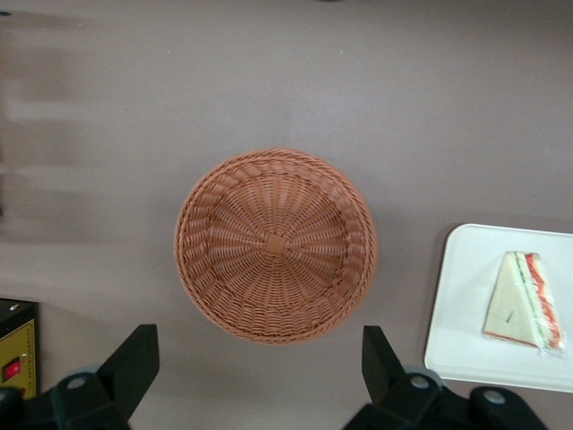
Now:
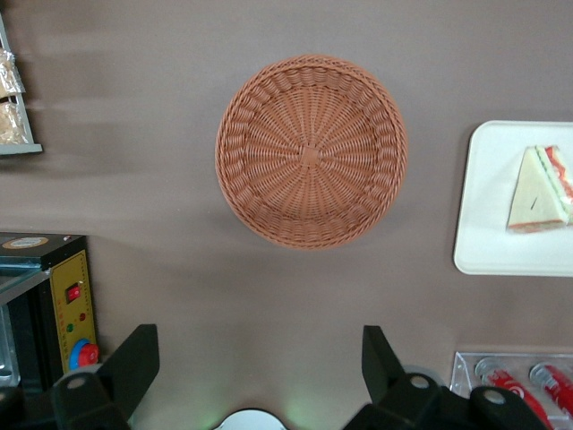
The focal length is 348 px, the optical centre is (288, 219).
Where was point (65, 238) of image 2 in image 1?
[13, 308]
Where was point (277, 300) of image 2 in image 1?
[234, 386]
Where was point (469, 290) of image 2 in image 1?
hidden
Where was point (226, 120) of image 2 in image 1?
[187, 206]
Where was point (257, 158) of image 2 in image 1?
[221, 241]
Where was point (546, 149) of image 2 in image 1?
[526, 255]
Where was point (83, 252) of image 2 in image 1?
[32, 321]
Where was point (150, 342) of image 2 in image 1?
on the gripper
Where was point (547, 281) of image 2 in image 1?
[525, 392]
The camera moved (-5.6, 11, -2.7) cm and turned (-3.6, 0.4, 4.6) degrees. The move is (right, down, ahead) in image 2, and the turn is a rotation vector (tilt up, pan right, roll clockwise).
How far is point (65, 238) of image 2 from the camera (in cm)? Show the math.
Match in image 1: (13, 308)
Lens distortion: small
Corrected for the turn = (13, 308) rotated by (3.6, -0.4, -4.6) degrees = (21, 307)
Shift in y = 307 - 238 = 69 px
Pixels from centre = 307 - 219 = 88 px
Depth = (focal length * move down - pixels from centre * move ahead) / shift = (348 * 11 - 88 * (-2.7)) / 69 = (3828 - (-237.6)) / 69 = 4065.6 / 69 = 58.9 cm
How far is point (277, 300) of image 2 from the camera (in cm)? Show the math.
Match in image 1: (234, 386)
Lens distortion: small
Corrected for the turn = (234, 386) rotated by (3.6, -0.4, -4.6) degrees = (245, 364)
Shift in y = 364 - 300 = 64 px
Pixels from centre = 364 - 219 = 145 px
Depth = (focal length * move down - pixels from centre * move ahead) / shift = (348 * 11 - 145 * (-2.7)) / 64 = (3828 - (-391.5)) / 64 = 4219.5 / 64 = 65.9 cm
